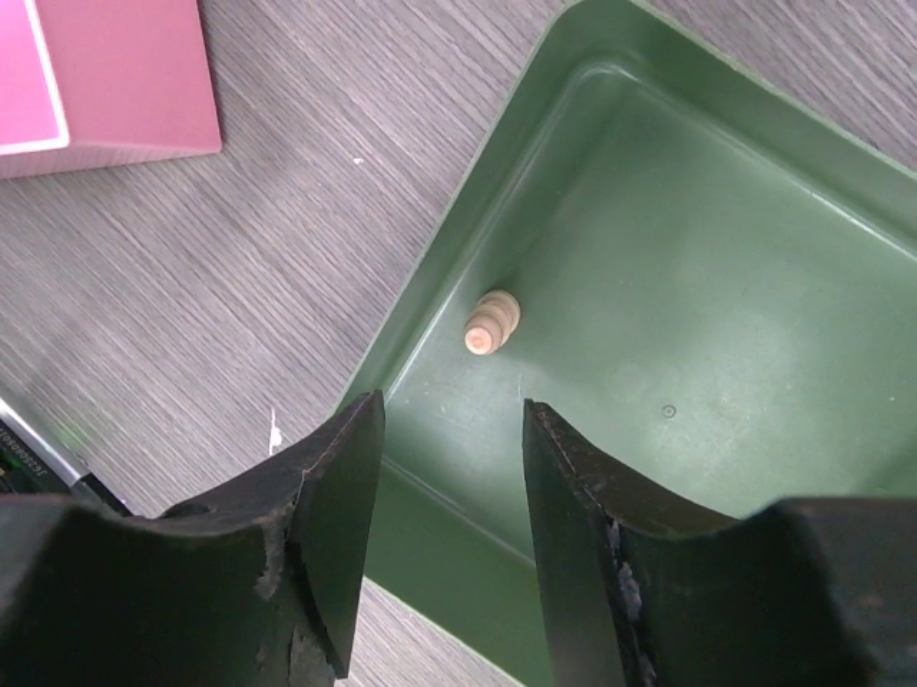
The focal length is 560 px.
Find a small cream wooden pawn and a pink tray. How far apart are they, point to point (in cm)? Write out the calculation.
Small cream wooden pawn: pixel (492, 322), depth ≈ 17.4 cm
Pink tray: pixel (103, 78), depth ≈ 16.3 cm
Difference in the image plane ≈ 13.5 cm
Depth difference = 17.4 - 16.3 = 1.1 cm
Total distance = sqrt(difference in the image plane^2 + depth difference^2) = sqrt(13.5^2 + 1.1^2) = 13.5 cm
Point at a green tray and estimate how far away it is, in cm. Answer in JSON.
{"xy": [702, 249], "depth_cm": 18.8}
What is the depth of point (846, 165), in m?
0.140
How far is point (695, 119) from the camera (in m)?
0.176
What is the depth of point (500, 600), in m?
0.210
